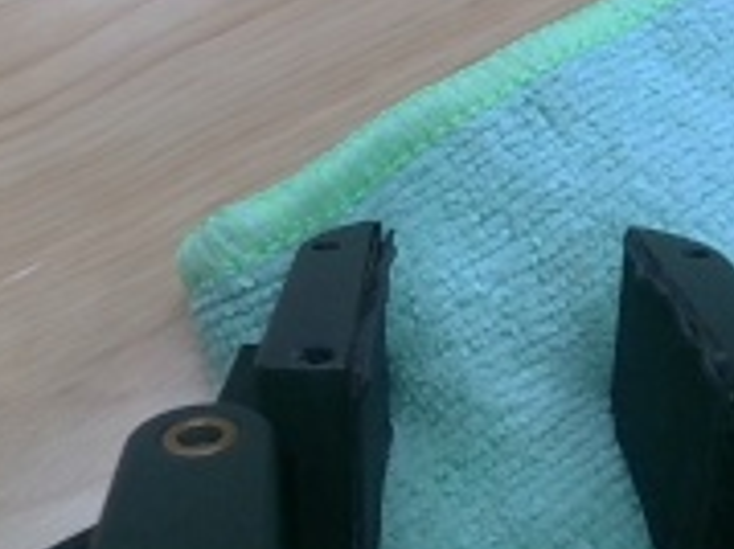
What's the depth to the spot at pixel column 211, row 210? Reply in plain English.
Answer:
Its depth is about 121 mm.
Please give distance of the spot at pixel column 543, row 395 from the spot at pixel column 215, row 305. Reply in plain English.
Answer:
Looks like 41 mm.
How far does the spot at pixel column 420, row 116 sit from the spot at pixel column 211, row 210? Reply in plain English.
Answer:
roughly 31 mm
